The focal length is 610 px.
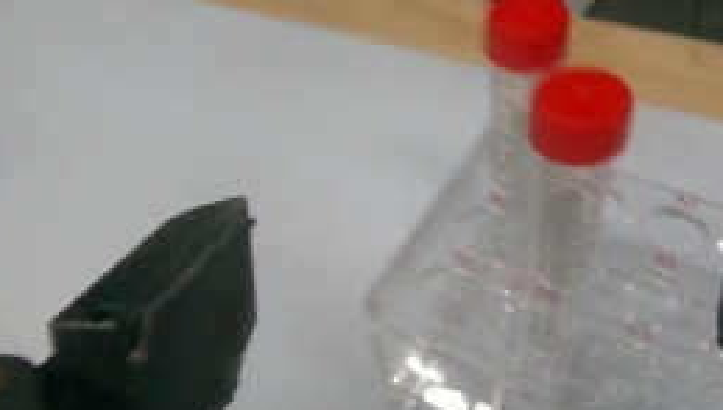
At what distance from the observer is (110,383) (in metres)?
0.065

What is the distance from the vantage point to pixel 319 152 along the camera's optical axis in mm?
305

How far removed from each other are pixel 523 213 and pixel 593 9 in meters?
1.424

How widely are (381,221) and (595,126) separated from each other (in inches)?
6.38

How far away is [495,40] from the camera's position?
142mm

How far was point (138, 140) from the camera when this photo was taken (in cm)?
32.7

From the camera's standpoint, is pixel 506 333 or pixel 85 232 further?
pixel 85 232

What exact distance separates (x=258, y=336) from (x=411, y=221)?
0.263ft

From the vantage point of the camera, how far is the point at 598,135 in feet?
0.374

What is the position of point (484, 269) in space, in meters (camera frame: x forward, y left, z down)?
(0.168, -0.035, 0.018)

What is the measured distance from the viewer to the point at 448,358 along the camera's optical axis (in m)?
0.161

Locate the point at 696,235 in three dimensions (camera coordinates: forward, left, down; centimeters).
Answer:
(16.1, -9.4, 0.9)

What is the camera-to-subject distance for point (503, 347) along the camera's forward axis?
16.0cm

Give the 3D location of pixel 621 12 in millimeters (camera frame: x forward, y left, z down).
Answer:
(1398, -626, -465)

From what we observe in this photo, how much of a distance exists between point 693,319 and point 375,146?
0.595 feet

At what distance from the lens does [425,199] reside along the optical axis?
275 mm

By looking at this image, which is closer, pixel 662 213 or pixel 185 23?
pixel 662 213

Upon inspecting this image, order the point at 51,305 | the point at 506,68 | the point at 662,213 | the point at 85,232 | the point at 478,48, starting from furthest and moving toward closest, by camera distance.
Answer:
1. the point at 478,48
2. the point at 85,232
3. the point at 51,305
4. the point at 662,213
5. the point at 506,68

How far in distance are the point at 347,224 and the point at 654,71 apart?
21.1 centimetres

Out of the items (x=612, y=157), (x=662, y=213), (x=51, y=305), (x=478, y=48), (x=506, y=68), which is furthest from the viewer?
(x=478, y=48)

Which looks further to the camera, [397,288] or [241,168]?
[241,168]

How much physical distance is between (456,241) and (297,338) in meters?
0.091

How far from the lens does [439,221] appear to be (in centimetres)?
17.1
